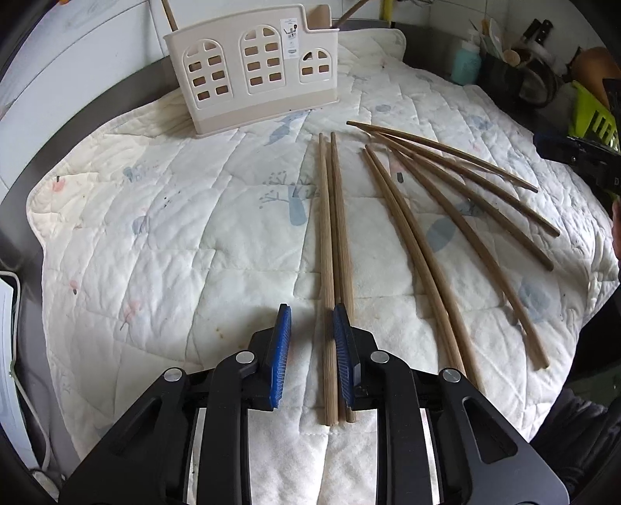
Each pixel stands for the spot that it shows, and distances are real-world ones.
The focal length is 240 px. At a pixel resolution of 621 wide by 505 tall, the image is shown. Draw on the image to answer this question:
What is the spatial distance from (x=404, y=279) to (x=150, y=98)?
362 mm

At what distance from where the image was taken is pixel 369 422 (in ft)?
0.33

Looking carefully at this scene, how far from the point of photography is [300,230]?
16.3cm

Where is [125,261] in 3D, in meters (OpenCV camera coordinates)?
(-0.159, 0.008, 0.157)

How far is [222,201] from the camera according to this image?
0.18m

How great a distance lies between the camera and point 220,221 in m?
0.17

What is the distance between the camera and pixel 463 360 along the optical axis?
0.11 m

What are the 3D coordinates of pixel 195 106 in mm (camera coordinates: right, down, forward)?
(-134, -165, 212)

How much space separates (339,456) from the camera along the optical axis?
9.0 cm

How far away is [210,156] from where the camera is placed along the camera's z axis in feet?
0.72

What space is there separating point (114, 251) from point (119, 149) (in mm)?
169

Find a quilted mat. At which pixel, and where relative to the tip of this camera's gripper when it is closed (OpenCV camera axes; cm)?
[174,241], offset (-10.7, -4.3, 3.4)

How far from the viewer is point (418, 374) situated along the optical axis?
0.230 ft

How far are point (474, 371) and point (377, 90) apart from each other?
0.37 meters

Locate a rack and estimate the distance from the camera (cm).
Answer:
(252,74), 20.3 cm

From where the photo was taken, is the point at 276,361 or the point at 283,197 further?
the point at 283,197

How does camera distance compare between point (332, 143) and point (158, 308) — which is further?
point (332, 143)

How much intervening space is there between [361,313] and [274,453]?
3.70 inches

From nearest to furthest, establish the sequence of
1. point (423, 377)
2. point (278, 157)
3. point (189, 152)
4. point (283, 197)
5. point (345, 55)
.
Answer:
1. point (423, 377)
2. point (283, 197)
3. point (278, 157)
4. point (189, 152)
5. point (345, 55)
